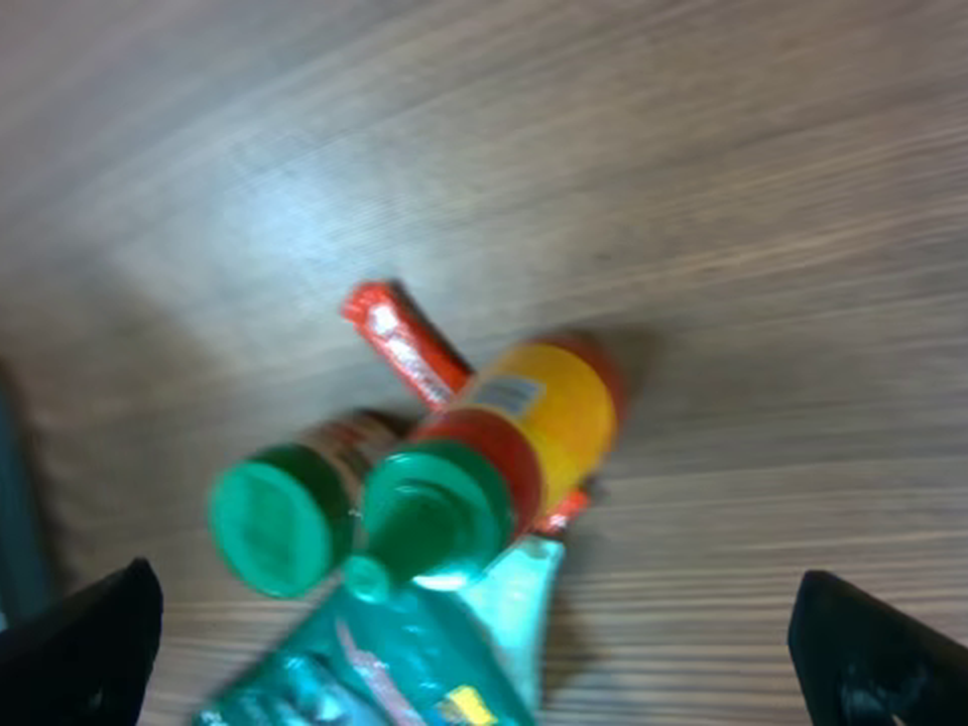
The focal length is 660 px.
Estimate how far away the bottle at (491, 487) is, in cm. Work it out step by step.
True span ~ 4.1 cm
Edges: (430, 419), (527, 527)
Span in pixels = sqrt((527 - 430)**2 + (527 - 419)**2) = 145 px
Depth = focal length * true span / span in pixels = 660 * 4.1 / 145 = 18.7 cm
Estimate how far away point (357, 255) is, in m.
0.339
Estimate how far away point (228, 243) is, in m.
0.367
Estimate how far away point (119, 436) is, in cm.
43.1
